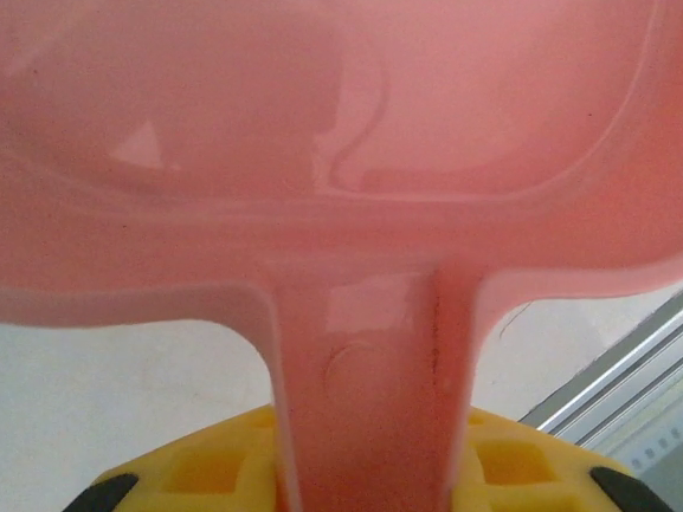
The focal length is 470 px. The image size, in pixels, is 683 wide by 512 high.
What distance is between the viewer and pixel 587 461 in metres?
0.06

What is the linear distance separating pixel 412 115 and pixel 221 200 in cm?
3.8

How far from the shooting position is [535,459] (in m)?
0.07

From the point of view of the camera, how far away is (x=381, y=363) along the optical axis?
0.203 feet

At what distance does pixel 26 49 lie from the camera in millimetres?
76

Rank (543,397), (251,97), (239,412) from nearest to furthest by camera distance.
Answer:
(251,97) → (239,412) → (543,397)

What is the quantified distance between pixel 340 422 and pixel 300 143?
0.162ft

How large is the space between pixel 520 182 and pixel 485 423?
0.04 m

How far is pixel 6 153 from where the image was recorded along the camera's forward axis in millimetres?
78

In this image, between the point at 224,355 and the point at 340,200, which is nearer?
the point at 340,200

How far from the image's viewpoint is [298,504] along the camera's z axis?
0.06m

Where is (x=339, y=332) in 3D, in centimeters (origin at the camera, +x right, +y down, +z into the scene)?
(0.0, 1.0, 6.1)

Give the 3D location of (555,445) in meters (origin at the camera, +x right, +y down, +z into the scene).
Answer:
(0.031, 0.028, 0.067)

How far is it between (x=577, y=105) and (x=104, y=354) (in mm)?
150

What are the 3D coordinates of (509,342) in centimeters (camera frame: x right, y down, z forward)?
(7.6, 3.9, 20.8)

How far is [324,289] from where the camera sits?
0.06m

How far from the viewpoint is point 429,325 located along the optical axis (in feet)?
0.20

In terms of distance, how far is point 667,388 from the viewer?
0.27 m

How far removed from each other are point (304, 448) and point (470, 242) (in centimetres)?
3.8

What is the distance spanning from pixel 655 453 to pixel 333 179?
349 mm

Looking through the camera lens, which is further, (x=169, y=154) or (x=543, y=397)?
(x=543, y=397)

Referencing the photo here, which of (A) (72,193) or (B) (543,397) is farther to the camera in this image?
(B) (543,397)

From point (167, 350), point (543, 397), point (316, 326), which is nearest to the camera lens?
point (316, 326)
